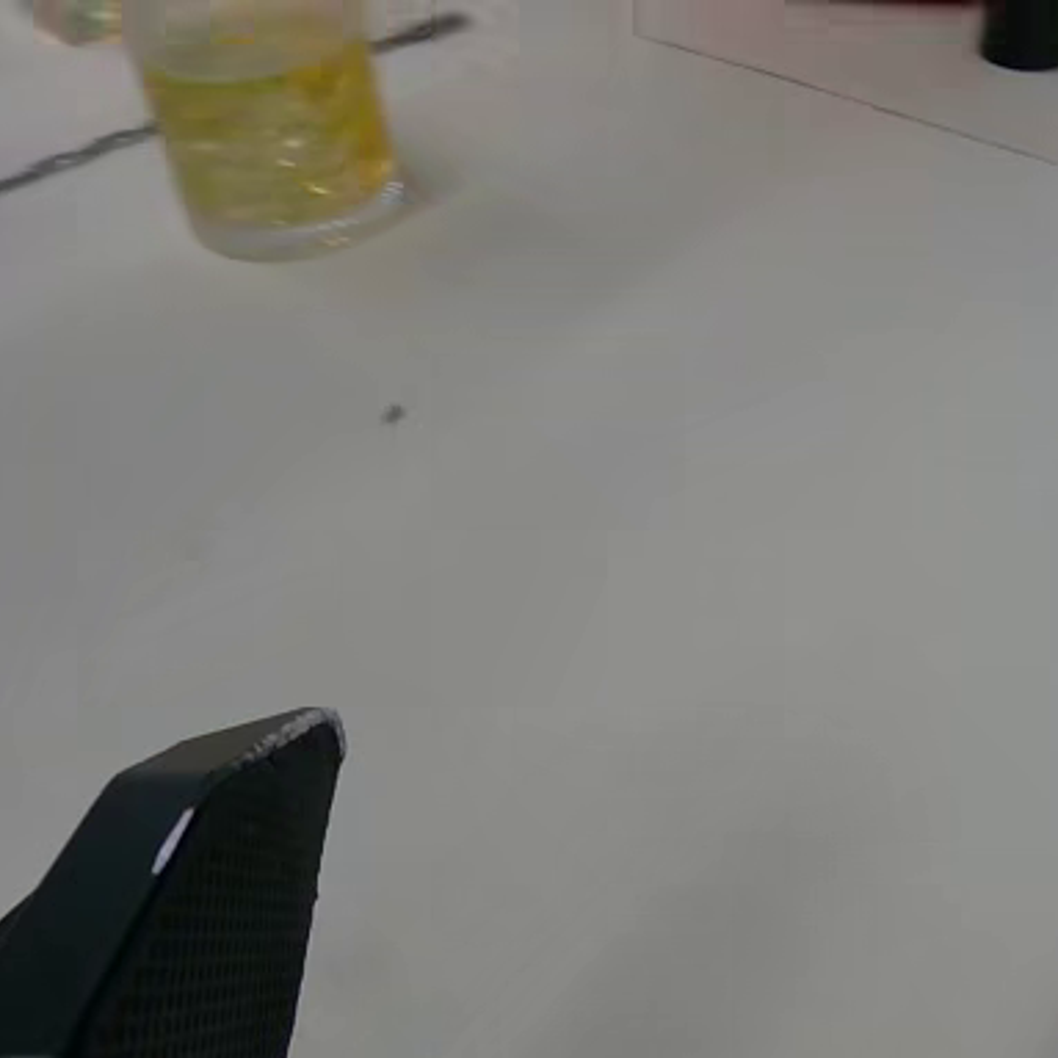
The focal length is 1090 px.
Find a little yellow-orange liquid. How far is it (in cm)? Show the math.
Location: (266, 109)
Edge pixels: (170, 154), (376, 103)
Size in pixels = √((376 - 170)² + (154 - 103)²) = 212 px
Real size ≈ 6.3 cm
Distance from the camera = focal length · real size / size in pixels = 1090 · 6.3 / 212 = 32.4 cm
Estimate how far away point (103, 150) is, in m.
0.39
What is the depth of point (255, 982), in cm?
7.8
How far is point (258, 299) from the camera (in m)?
0.32
